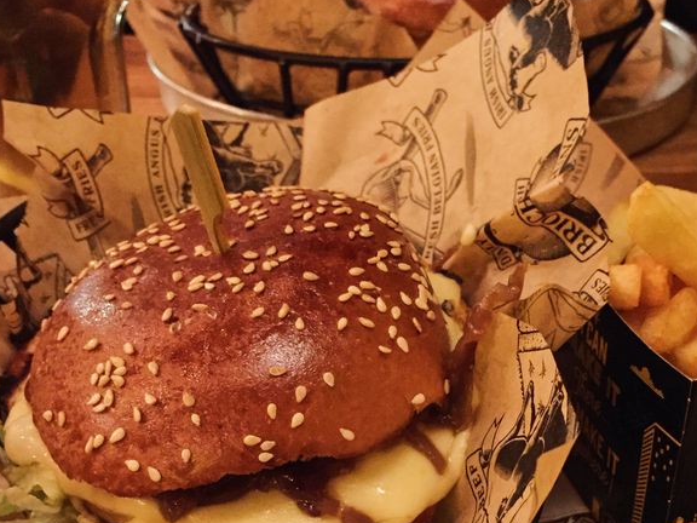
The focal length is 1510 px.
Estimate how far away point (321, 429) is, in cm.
41.3
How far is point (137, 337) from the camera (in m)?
0.421
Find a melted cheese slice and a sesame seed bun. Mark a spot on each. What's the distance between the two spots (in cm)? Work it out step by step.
Melted cheese slice: pixel (265, 512), depth: about 41.5 cm
Sesame seed bun: pixel (240, 344), depth: about 41.7 cm
Offset in the image plane: about 4.7 cm
Depth offset = 41.7 - 41.5 = 0.2 cm
Straight-line distance = sqrt(offset in the image plane^2 + depth offset^2) = sqrt(4.7^2 + 0.2^2) = 4.7 cm
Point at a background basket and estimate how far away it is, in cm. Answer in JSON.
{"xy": [379, 65], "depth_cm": 58.3}
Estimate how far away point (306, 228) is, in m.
0.447
